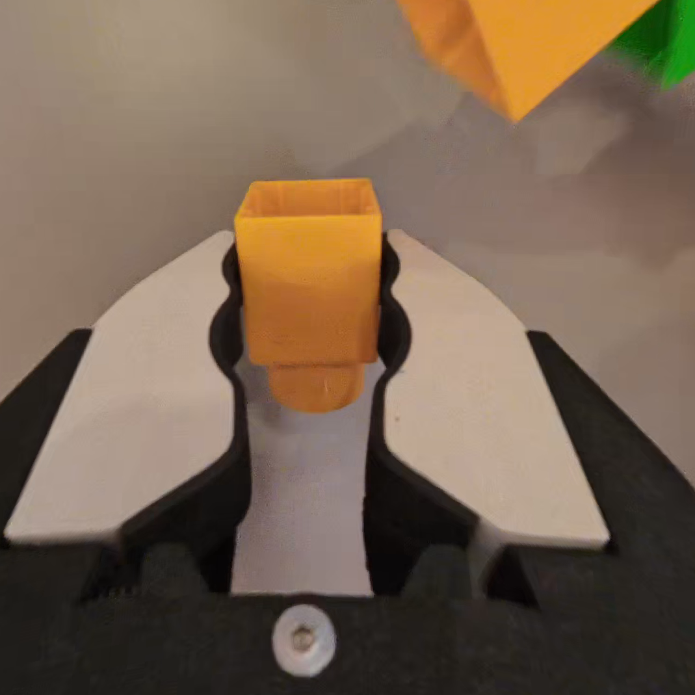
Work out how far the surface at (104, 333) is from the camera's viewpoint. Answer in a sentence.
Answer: The distance between the lens and the surface at (104, 333) is 0.090 meters.
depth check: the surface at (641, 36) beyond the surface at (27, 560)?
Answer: Yes.
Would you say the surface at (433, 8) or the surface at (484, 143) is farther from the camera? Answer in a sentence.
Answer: Of the pair the surface at (433, 8) and the surface at (484, 143), the one farther out is the surface at (484, 143).
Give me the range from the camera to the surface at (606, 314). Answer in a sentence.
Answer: In camera coordinates, the surface at (606, 314) has a depth of 0.228 meters.
